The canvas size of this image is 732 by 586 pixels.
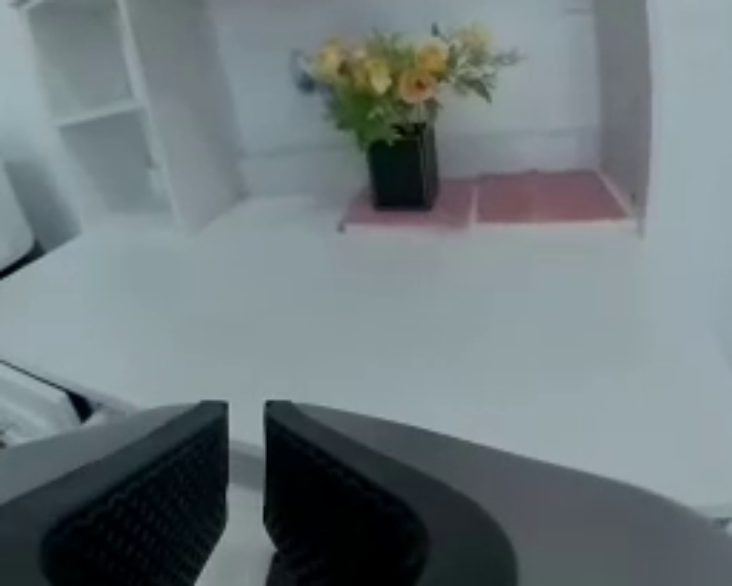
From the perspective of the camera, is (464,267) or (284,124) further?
(284,124)

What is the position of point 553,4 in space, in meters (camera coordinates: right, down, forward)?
(0.315, -0.423, 0.573)

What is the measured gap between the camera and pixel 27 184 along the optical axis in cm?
106.2

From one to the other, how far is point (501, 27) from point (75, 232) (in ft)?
4.01

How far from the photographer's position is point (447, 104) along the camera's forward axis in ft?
2.27

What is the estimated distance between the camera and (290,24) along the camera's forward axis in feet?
2.19

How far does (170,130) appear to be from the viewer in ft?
2.06

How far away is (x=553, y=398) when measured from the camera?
35.1 centimetres

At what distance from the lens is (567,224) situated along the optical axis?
22.16 inches

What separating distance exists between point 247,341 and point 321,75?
324 millimetres

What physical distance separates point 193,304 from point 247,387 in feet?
0.58

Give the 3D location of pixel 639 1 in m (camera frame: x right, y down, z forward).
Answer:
(0.329, -0.302, 0.398)

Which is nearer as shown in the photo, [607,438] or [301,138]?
[607,438]

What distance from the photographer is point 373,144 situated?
1.945 ft

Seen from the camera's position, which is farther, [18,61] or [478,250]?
[18,61]

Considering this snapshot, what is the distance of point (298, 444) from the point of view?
0.322 ft

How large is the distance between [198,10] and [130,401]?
0.71 metres

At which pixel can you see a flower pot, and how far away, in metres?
[401, 98], 0.456 metres
